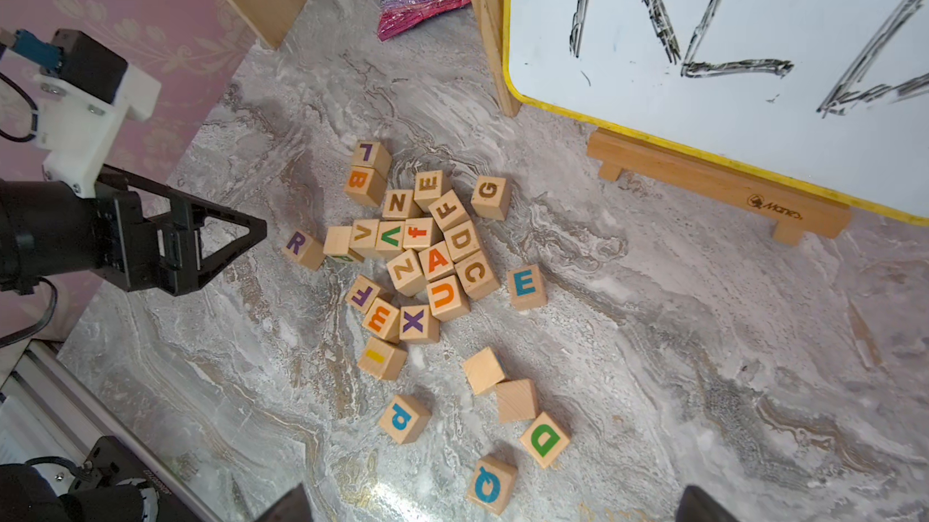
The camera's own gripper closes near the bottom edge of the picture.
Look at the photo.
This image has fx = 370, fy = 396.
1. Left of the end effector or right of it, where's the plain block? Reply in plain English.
Right, I think.
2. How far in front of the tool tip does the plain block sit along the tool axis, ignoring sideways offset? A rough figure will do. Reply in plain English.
About 175 mm along the axis.
